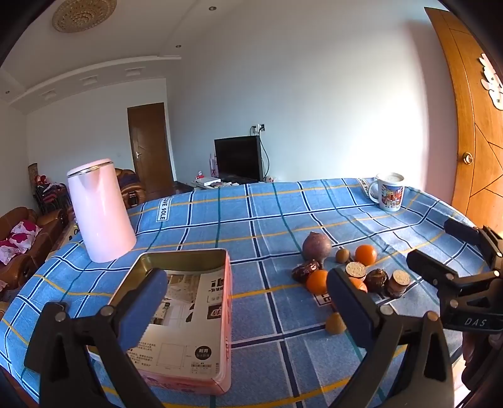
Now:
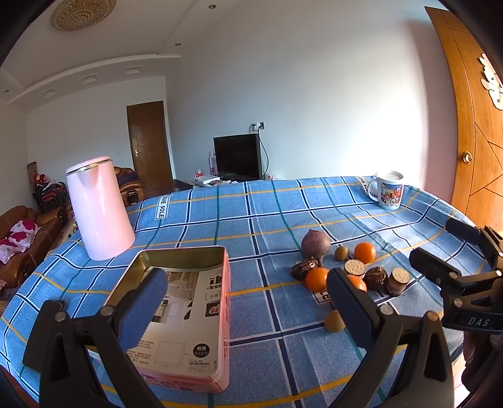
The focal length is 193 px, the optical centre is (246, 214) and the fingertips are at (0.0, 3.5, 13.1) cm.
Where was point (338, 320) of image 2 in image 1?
[340, 322]
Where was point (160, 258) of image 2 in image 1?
[161, 261]
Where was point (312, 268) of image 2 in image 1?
[314, 270]
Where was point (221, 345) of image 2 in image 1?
[223, 347]
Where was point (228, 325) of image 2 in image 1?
[230, 328]
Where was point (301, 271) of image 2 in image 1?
[302, 273]
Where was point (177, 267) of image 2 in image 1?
[179, 269]
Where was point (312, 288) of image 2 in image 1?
[313, 291]
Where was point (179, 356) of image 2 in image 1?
[180, 358]
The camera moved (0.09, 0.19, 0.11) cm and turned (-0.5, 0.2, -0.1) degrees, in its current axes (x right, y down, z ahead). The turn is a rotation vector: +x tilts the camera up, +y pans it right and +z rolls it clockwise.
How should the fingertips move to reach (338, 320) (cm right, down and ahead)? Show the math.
Match in image 1: (340, 322)
Lens distortion: too large to triangulate
Depth by eye ≈ 16.5 cm
Right of the camera ≈ 9.9 cm
Down from the camera ≈ 11.3 cm
From the fingertips = (right, down, depth) − fingertips = (9.9, 11.3, 16.5) − (0.0, 3.5, 13.1) = (9.9, 7.8, 3.4) cm
Is that point where the fingertips would close? no
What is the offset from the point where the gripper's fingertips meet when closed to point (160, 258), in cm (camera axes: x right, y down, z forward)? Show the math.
Match in image 1: (161, 261)
Lens distortion: small
Corrected for the turn = (161, 261) rotated by (0.5, -0.2, 0.1) degrees = (160, 259)
Parallax in y = 259 − 258 = 1 px, too small to triangulate
Depth by eye ≈ 29.1 cm
Right of the camera ≈ -14.2 cm
Down from the camera ≈ 7.3 cm
From the fingertips = (right, down, depth) − fingertips = (-14.2, 7.3, 29.1) − (0.0, 3.5, 13.1) = (-14.2, 3.8, 16.0) cm
Is that point where the fingertips would close? no
